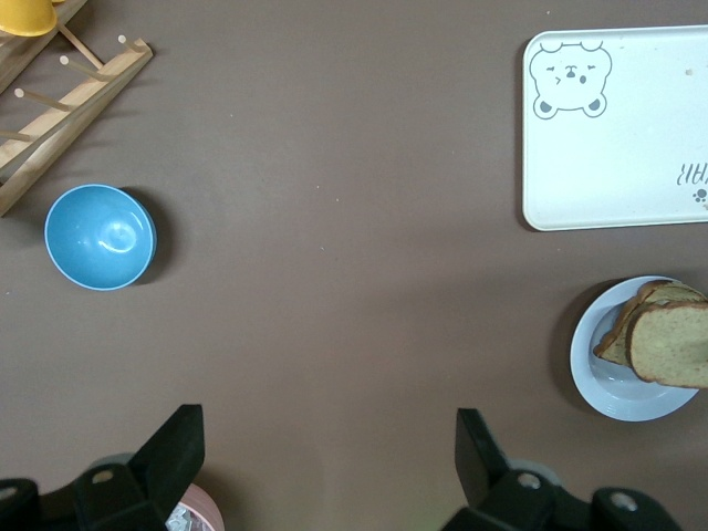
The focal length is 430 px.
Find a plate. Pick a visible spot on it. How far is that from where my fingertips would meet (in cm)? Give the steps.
Where the fingertips would meet: at (330, 432), depth: about 16.4 cm
Plate: at (615, 102), depth: about 59.5 cm
Ahead = object depth - fingertip depth = 59.5 - 16.4 = 43.1 cm
Right of the fingertips: about 37.1 cm
Down from the fingertips: about -29.8 cm
Total distance = sqrt(ahead^2 + right^2 + down^2) = sqrt(43.1^2 + 37.1^2 + (-29.8)^2) = 64.2 cm
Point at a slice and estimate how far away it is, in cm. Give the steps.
Pixel: (667, 336)
Edges: (667, 303), (667, 384)
Apparent size = 384 - 303 = 81 px
Actual size: about 10.9 cm
Distance from the camera = focal length * actual size / apparent size = 430 * 10.9 / 81 = 57.9 cm
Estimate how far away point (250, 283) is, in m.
0.611
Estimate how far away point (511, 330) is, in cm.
63.9
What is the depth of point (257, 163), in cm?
58.7
